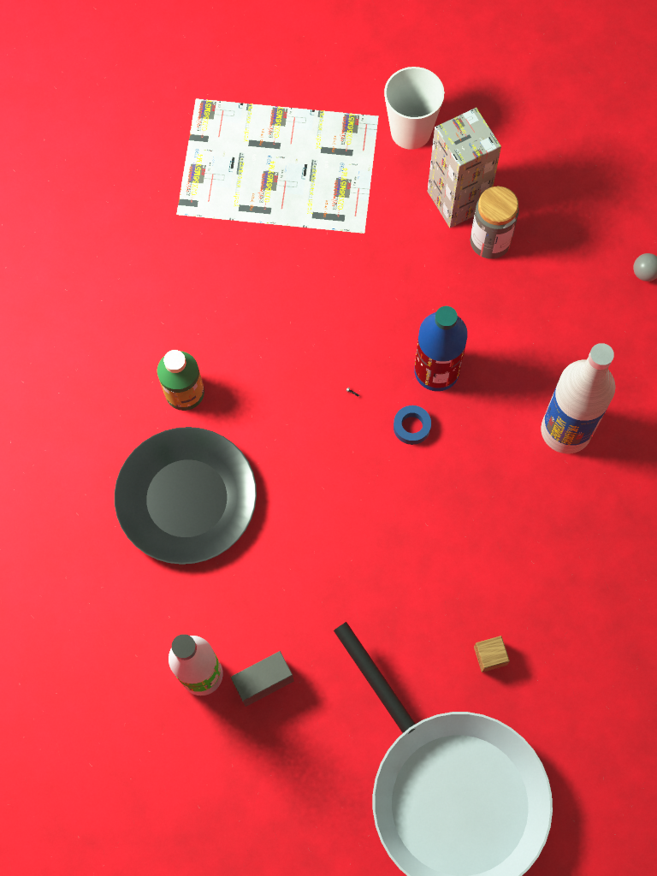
From where this photo was taken, how far away is the plate at (185, 495)?
1. 2.03 m
2. 3.72 m
3. 6.82 m
Answer: 1.
The bottle at (180, 380) is how far from the plate at (185, 495)?
1. 0.36 m
2. 0.17 m
3. 1.58 m
4. 0.76 m
Answer: 2.
Is the gap between the camera and the cup at (413, 101) smaller than 4 m?
1. No
2. Yes
Answer: 2.
For the spot at (44, 59) and the spot at (534, 761), whose distance to the camera is larger?
1. the spot at (44, 59)
2. the spot at (534, 761)
Answer: 1.
depth from camera for the bottle at (180, 380)
1. 5.15 m
2. 3.19 m
3. 1.98 m
Answer: 3.
What's the z-distance of the spot at (268, 25) from the camera?
1. 22.91 m
2. 2.29 m
3. 10.63 m
4. 4.93 m
Answer: 2.
What depth would a depth sensor at the camera report for the spot at (563, 472)?
1. 2.04 m
2. 1.12 m
Answer: 1.
From the camera, how far is the spot at (583, 7)?
1. 4.97 m
2. 2.29 m
Answer: 2.
